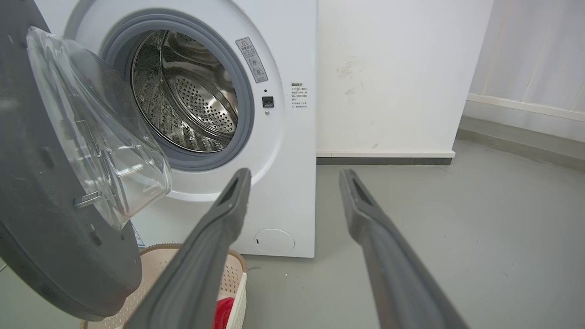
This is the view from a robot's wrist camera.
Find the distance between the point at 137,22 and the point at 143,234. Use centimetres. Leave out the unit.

57.4

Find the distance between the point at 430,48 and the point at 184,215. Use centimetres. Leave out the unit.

107.2

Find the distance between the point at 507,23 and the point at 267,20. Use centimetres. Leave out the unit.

143.0

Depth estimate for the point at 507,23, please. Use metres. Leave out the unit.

1.084

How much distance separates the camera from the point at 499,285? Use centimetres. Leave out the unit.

58.6

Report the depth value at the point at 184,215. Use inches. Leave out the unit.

24.4

